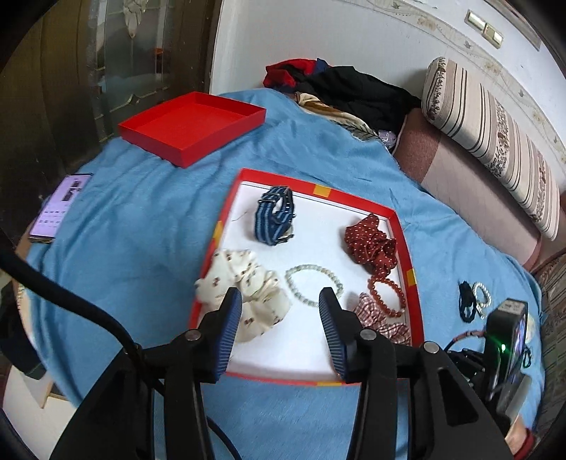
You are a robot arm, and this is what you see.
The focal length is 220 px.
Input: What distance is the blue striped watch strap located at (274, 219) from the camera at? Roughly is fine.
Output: 9 inches
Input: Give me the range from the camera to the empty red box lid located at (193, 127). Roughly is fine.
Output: 15 inches
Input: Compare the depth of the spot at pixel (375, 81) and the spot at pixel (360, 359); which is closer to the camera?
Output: the spot at pixel (360, 359)
